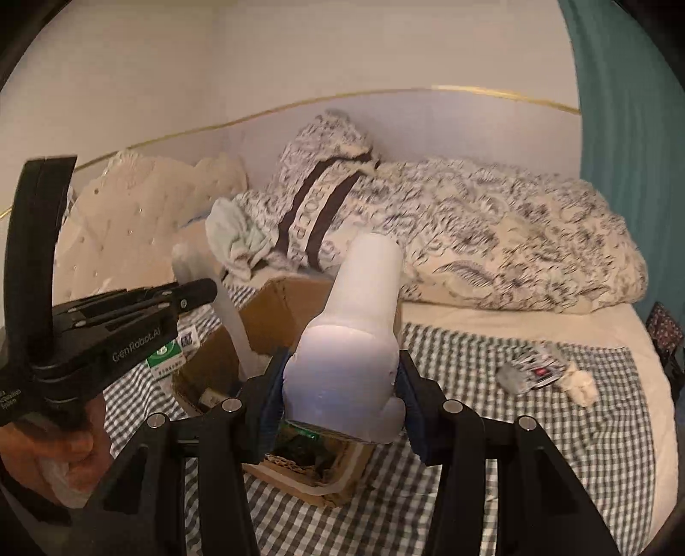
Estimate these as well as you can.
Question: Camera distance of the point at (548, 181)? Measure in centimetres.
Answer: 59.0 centimetres

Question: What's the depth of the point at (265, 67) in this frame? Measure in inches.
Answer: 45.4 inches

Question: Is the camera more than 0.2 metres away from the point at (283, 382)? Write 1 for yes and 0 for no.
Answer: 0

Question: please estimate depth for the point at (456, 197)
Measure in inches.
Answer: 23.8 inches

